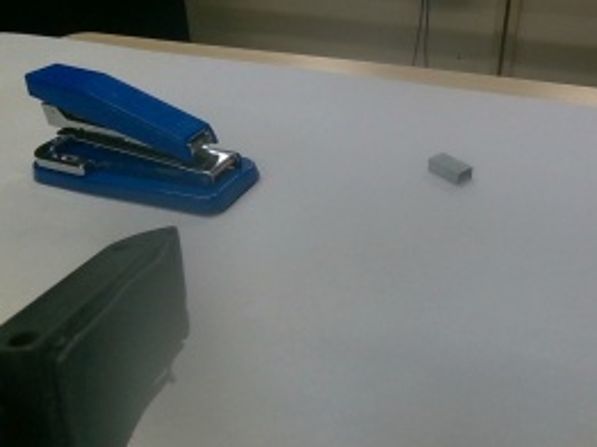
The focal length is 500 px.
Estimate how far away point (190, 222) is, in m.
0.255
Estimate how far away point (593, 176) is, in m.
0.283
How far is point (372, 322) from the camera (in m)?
0.196
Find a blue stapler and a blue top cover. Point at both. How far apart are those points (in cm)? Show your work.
Blue stapler: at (131, 151), depth ≈ 27.4 cm
Blue top cover: at (87, 92), depth ≈ 26.5 cm
Offset across the image ≈ 3.6 cm
Depth offset = 27.4 − 26.5 = 0.9 cm
Straight-line distance = √(offset across the image² + depth offset²) = √(3.6² + 0.9²) = 3.7 cm
